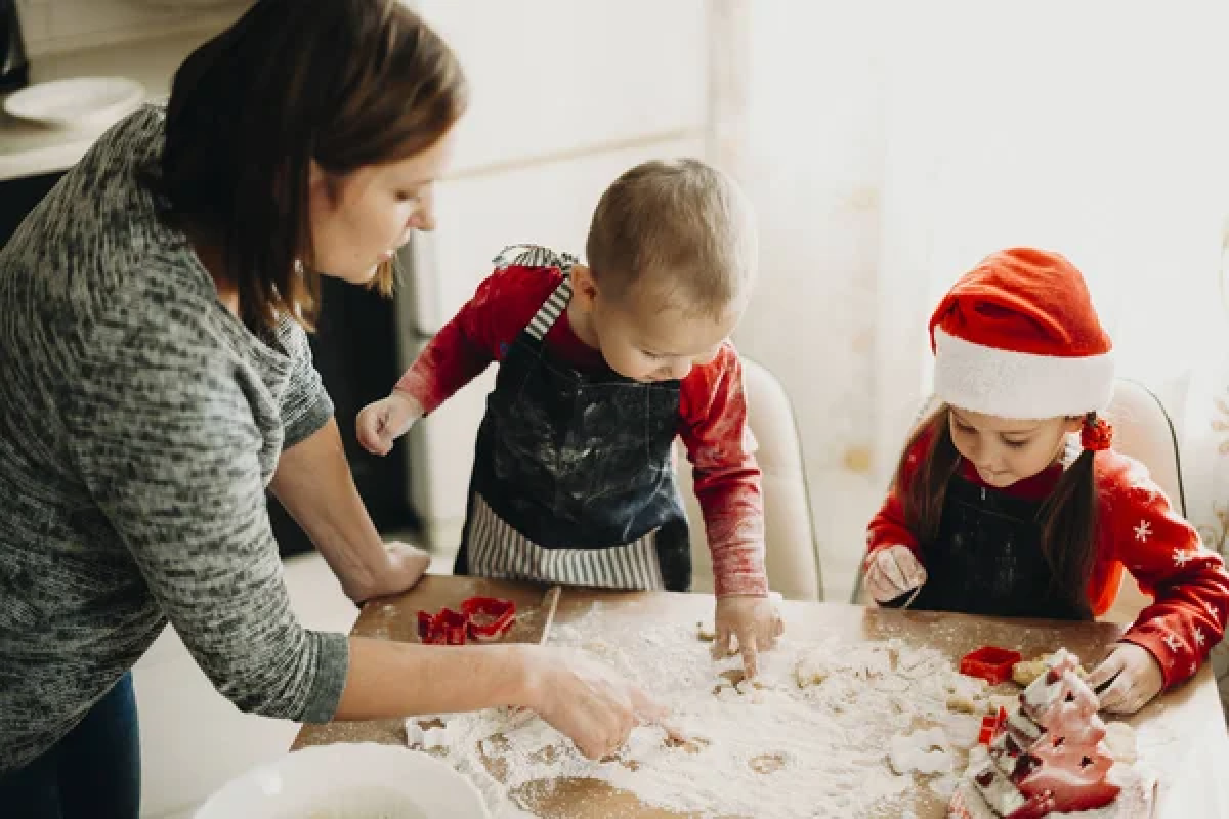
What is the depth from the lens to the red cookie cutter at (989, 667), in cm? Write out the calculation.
Edges: (959, 660), (1013, 671)
Real size parallel to the image plane ≈ 5.7 cm
Size in pixels = √((1013 − 959)² + (671 − 660)²) = 55 px
Focal length ≈ 1350 px
Depth = focal length × real size / size in pixels = 1350 × 5.7 / 55 = 139.9 cm
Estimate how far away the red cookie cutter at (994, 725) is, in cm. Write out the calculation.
Edges: (999, 706), (989, 745)
Real size parallel to the image plane ≈ 3.8 cm
Size in pixels = √((999 − 989)² + (745 − 706)²) = 40 px
Depth = focal length × real size / size in pixels = 1350 × 3.8 / 40 = 128.2 cm
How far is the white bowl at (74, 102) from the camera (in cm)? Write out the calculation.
Edges: (2, 107), (145, 97)
Real size parallel to the image plane ≈ 25.6 cm
Size in pixels = √((145 − 2)² + (107 − 97)²) = 143 px
Depth = focal length × real size / size in pixels = 1350 × 25.6 / 143 = 241.7 cm
